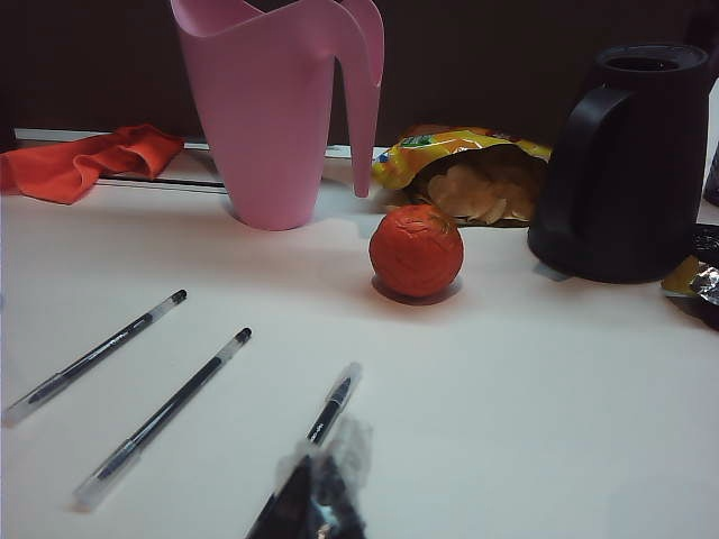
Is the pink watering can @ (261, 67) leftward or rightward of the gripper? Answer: Should be left.
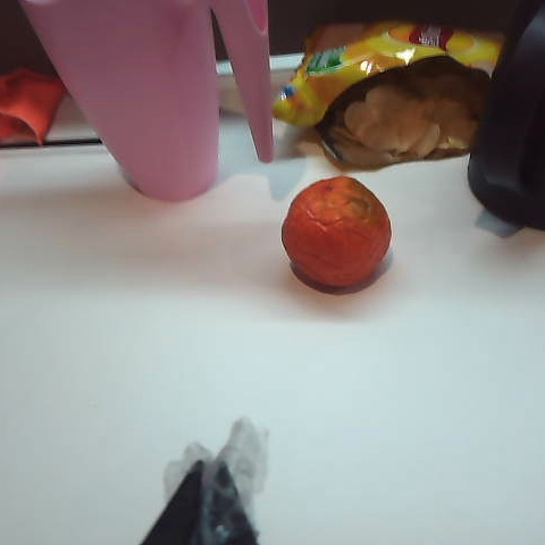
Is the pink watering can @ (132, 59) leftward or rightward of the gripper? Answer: Should be left.
